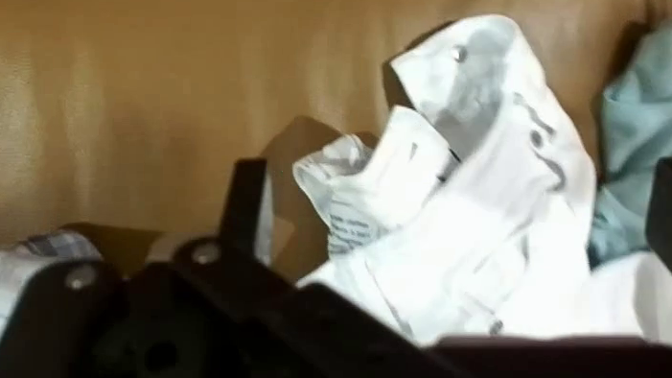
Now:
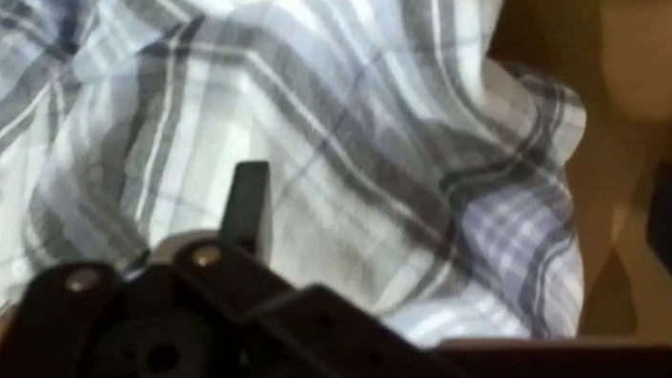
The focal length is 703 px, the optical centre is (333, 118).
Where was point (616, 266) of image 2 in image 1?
out of view
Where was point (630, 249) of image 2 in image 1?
out of view
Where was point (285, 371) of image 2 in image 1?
on the gripper
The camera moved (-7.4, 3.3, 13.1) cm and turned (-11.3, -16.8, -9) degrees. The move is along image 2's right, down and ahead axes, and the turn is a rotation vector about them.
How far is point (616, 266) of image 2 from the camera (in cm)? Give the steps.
Same point in image 1: out of view, so can't triangulate
Depth by eye ≈ 30.8 cm
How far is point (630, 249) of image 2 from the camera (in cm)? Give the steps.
Same point in image 1: out of view, so can't triangulate
Depth by eye ≈ 30.3 cm
